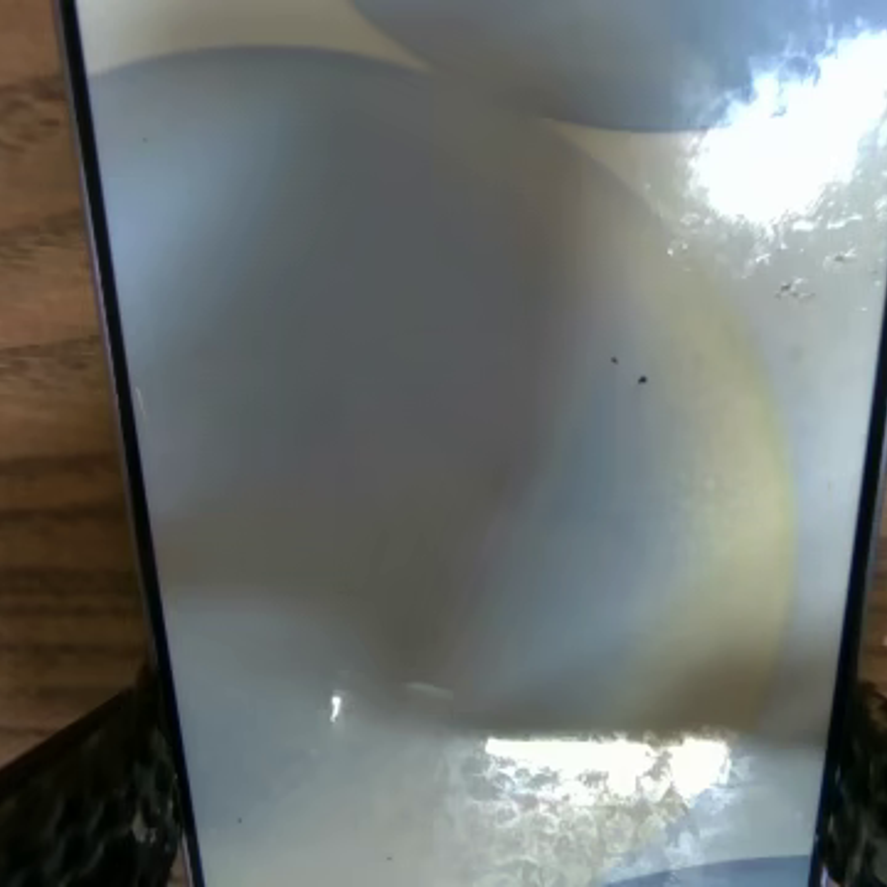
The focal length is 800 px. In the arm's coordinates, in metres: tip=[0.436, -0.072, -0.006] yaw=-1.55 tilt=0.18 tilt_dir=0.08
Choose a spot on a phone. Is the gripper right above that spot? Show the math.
Phone: pixel (503, 235)
Where the gripper would land: (506, 728)
Offset right in the picture ≈ -0.001 m
Offset up in the picture ≈ 0.057 m
Picture right, in the arm's axes = (cos(yaw), sin(yaw)) = (cos(-1.55), sin(-1.55)) = (0.021, -1.000)
Picture up, in the arm's axes = (-sin(yaw), cos(yaw)) = (1.000, 0.021)
Move = offset right × picture right + offset up × picture up = -0.001 × (0.021, -1.000) + 0.057 × (1.000, 0.021) = (0.057, 0.002) m
Target = tip + move = (0.436, -0.072) + (0.057, 0.002) = (0.493, -0.070) m
Distance to move = √(0.057² + 0.002²) = 0.057 m
Lined up (within 0.02 m)? 0.057 ≥ 0.02, so no
